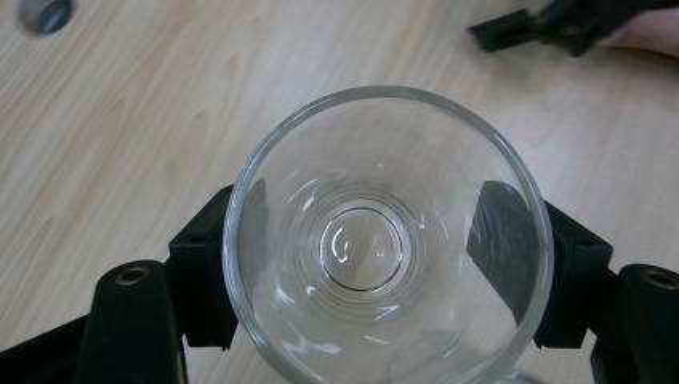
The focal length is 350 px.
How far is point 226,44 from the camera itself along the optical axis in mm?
266

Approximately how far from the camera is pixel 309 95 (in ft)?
0.833

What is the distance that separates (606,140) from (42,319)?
15.84 inches

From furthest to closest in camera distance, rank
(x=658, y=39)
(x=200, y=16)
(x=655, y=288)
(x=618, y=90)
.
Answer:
(x=200, y=16)
(x=618, y=90)
(x=658, y=39)
(x=655, y=288)

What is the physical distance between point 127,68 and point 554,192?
0.325 meters

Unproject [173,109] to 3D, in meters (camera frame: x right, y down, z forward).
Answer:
(-0.124, -0.062, 0.259)

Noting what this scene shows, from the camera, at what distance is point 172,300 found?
0.063 metres

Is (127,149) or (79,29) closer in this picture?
(127,149)

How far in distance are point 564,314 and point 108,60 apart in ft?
1.080

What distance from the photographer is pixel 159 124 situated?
0.257 metres

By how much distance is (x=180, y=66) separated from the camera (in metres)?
0.265

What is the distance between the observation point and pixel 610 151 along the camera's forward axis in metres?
0.233

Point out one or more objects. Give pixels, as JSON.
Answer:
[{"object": "clear round drinking glass", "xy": [388, 240]}]

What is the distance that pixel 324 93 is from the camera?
0.254 meters

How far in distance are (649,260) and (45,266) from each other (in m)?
0.403

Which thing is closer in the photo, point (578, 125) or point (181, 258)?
point (181, 258)

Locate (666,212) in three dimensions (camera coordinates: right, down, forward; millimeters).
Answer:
(212, 13, 223)

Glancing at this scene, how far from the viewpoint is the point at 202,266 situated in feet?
0.236
